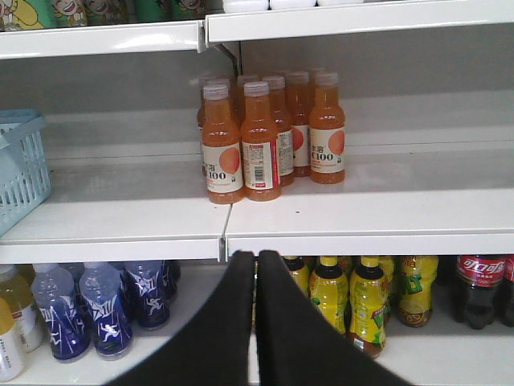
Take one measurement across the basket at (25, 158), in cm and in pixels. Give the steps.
Actual size ≈ 19.6 cm
Edge pixels: (25, 109), (25, 216)
Size in pixels = 216 - 109 = 107 px
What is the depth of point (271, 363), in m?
0.07
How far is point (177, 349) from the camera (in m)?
0.07
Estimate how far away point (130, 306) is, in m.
0.80
